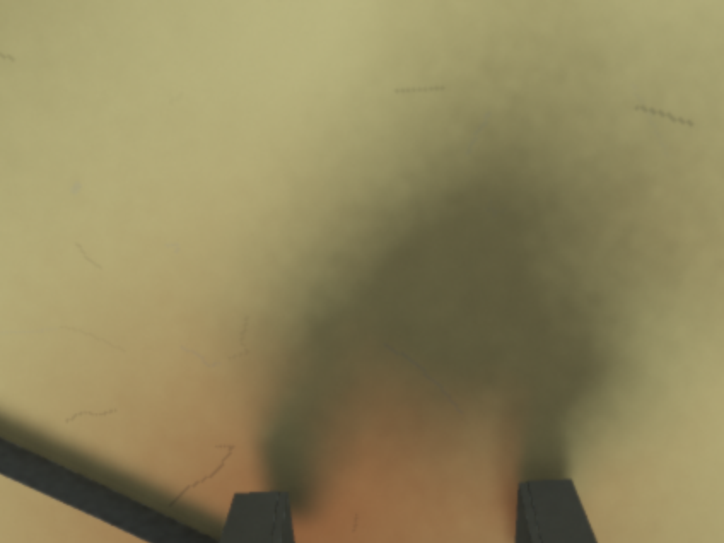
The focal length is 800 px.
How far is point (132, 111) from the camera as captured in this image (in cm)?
11.9

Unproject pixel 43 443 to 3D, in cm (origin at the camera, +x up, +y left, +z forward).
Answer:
(-3.2, 6.0, 15.2)

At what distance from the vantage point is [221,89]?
0.116m

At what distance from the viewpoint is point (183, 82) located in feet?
0.380

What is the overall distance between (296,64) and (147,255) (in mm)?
40

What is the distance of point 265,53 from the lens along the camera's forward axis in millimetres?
113

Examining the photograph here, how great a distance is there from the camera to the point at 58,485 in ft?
0.489

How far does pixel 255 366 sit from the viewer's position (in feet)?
0.451

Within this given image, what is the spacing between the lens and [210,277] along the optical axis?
0.427 ft

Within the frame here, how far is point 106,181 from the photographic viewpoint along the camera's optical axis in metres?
0.125

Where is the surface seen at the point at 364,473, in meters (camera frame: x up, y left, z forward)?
(-0.037, 0.000, 0.146)

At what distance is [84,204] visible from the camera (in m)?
0.127

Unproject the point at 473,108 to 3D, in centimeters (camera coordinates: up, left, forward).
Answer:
(2.2, -1.6, 11.2)
